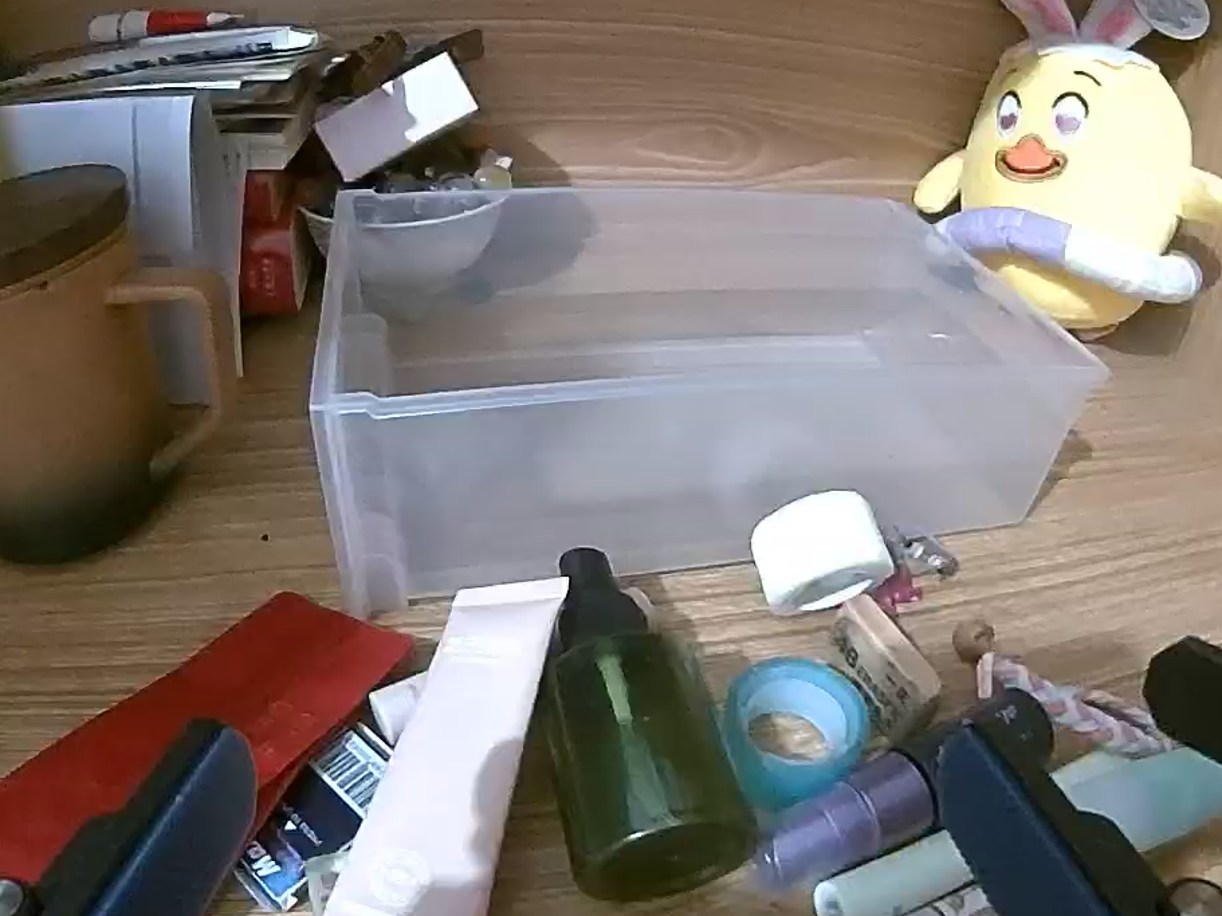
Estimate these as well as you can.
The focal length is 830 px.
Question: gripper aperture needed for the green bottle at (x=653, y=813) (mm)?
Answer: About 37 mm.

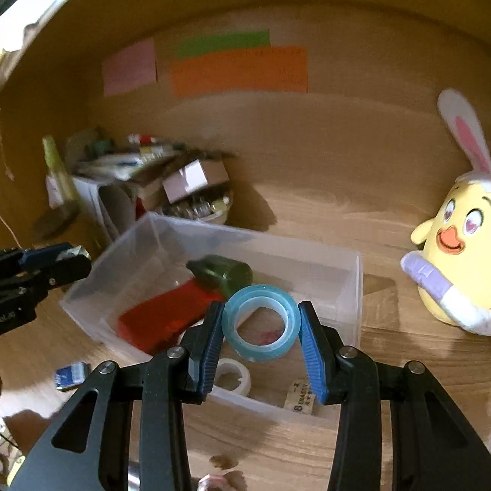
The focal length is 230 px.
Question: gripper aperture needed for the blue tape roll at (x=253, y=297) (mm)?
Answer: About 39 mm.

